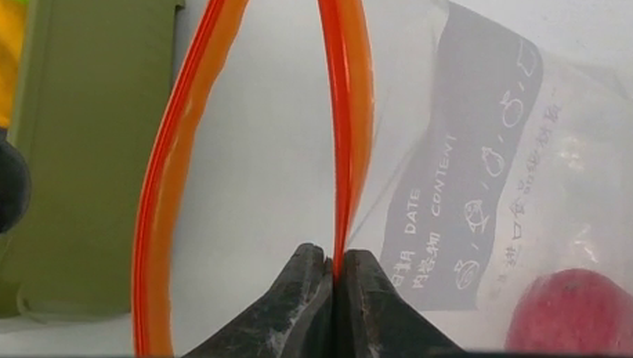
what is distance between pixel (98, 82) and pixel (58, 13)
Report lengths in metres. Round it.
0.05 metres
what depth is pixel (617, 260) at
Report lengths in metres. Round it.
0.33 metres
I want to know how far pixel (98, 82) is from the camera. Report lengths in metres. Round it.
0.45 metres
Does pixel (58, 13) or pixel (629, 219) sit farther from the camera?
pixel (58, 13)
